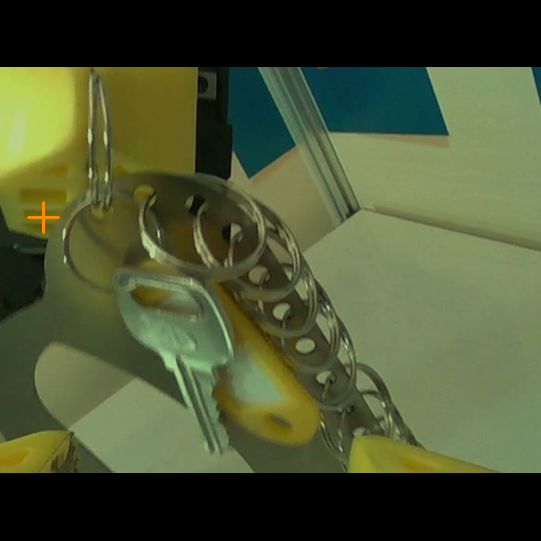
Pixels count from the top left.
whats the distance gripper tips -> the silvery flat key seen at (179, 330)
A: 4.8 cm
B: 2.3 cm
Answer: B
